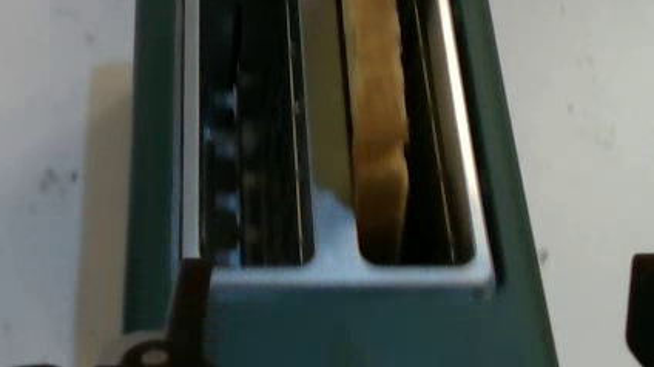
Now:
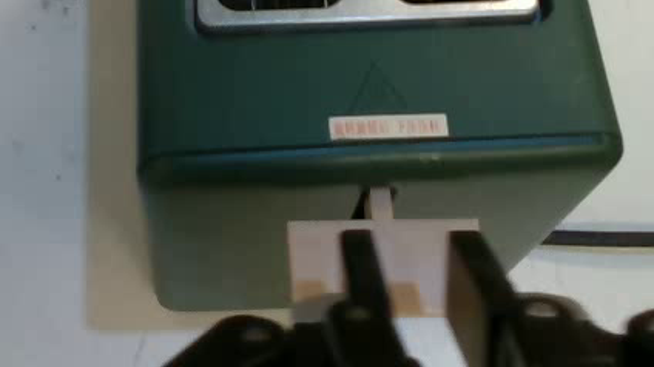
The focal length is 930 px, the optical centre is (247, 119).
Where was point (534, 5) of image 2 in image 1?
[489, 275]
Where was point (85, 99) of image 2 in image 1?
[76, 283]
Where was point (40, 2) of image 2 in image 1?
[40, 184]
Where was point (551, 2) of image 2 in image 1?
[505, 273]
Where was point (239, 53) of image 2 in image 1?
[218, 308]
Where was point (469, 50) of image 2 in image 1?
[429, 316]
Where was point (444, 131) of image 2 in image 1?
out of view
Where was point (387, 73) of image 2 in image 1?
[353, 336]
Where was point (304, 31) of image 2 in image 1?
[279, 289]
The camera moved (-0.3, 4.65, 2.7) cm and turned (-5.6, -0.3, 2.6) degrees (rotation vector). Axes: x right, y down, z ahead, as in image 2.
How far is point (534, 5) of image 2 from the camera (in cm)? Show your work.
In image 1: (489, 275)
Lens distortion: small
With the camera's turn undone = (489, 275) rotated by (5.6, 0.3, -2.6) degrees = (496, 172)
Shift in y = 172 − 5 = 167 px
Pixels from centre = 172 − 119 = 53 px
Depth = (focal length × move down − pixels from centre × move ahead) / shift = (930 × 4.65 − 53 × 2.7) / 167 = (4324.5 − 143.1) / 167 = 4181.4 / 167 = 25.0 cm
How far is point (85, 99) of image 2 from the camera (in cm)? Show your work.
In image 1: (76, 283)
Lens distortion: small
With the camera's turn undone = (76, 283) rotated by (5.6, 0.3, -2.6) degrees = (89, 198)
Shift in y = 198 − 99 = 99 px
Pixels from centre = 198 − 119 = 79 px
Depth = (focal length × move down − pixels from centre × move ahead) / shift = (930 × 4.65 − 79 × 2.7) / 99 = (4324.5 − 213.3) / 99 = 4111.2 / 99 = 41.5 cm
